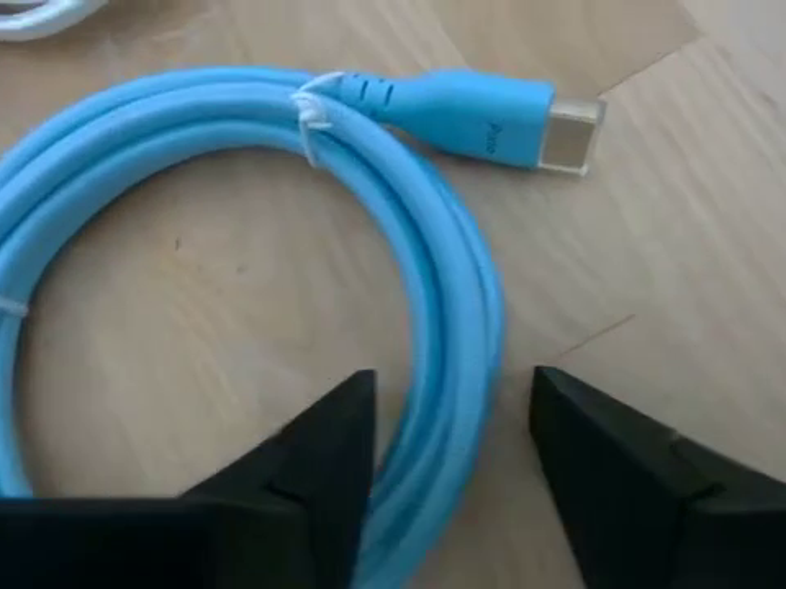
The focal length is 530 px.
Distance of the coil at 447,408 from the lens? about 92 mm
